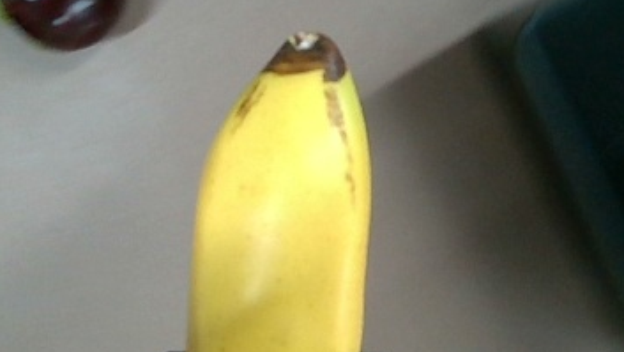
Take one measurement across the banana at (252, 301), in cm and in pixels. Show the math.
Actual span ≈ 3.5 cm
Opposite edges: (190, 299), (363, 307)
Span in the image = √((363 - 190)² + (307 - 299)²) = 173 px
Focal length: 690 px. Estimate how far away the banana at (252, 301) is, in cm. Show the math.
Depth = focal length × actual span / span in the image = 690 × 3.5 / 173 = 14.0 cm
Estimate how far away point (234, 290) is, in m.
0.13
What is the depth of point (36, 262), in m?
0.38
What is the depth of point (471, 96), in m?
0.38
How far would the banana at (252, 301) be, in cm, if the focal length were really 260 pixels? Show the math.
Depth = focal length × actual span / span in the image = 260 × 3.5 / 173 = 5.3 cm
